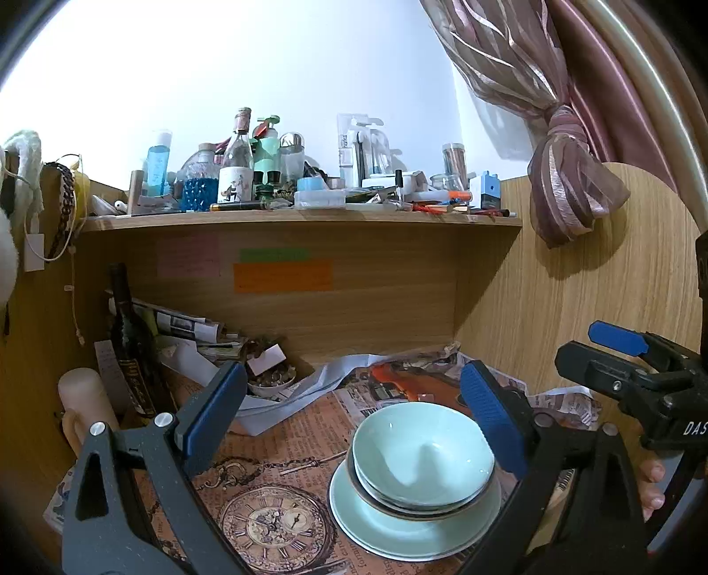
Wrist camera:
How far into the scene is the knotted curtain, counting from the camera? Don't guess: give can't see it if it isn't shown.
From where the picture was taken, the knotted curtain is about 9.2 inches away.
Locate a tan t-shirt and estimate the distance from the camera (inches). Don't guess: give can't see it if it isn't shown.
can't see it
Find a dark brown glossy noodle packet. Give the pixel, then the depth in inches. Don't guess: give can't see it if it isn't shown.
can't see it
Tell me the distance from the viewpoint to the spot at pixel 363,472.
Seen from the camera, the spot at pixel 363,472 lies at a depth of 7.7 inches.
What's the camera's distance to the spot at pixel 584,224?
The depth of the spot at pixel 584,224 is 9.6 inches.
